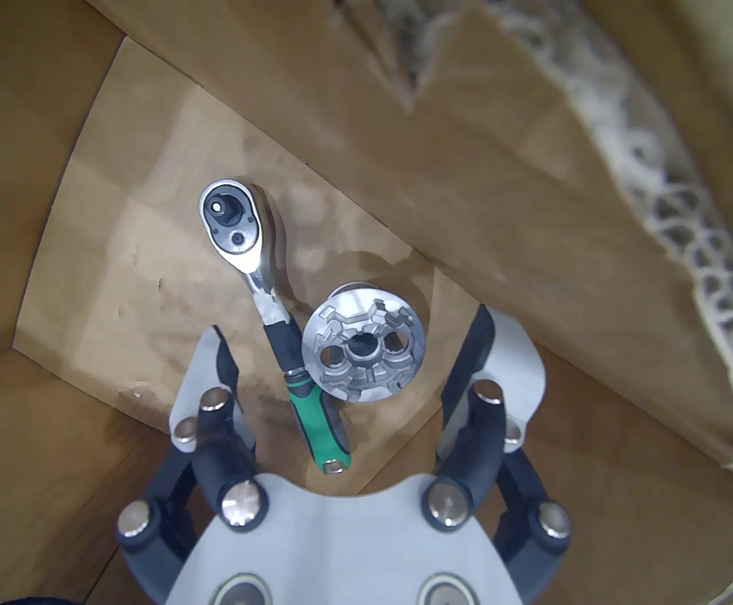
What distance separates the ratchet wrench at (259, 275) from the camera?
148 mm

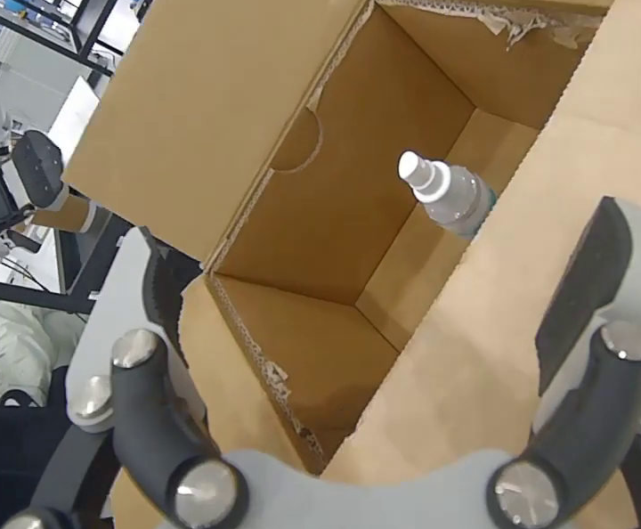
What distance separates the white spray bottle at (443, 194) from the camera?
228 mm

